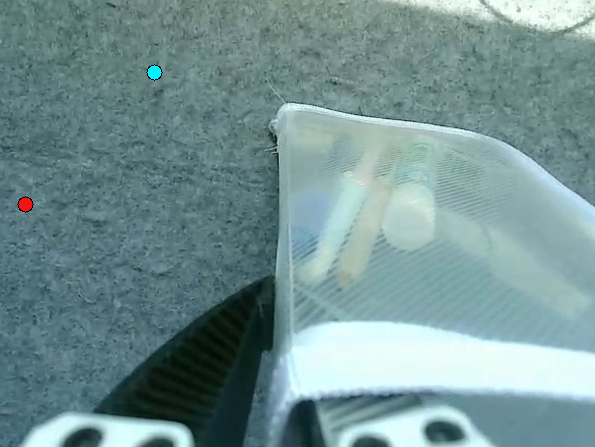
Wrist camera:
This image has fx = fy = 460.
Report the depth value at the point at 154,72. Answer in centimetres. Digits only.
26.5
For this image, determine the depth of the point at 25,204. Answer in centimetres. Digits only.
26.4
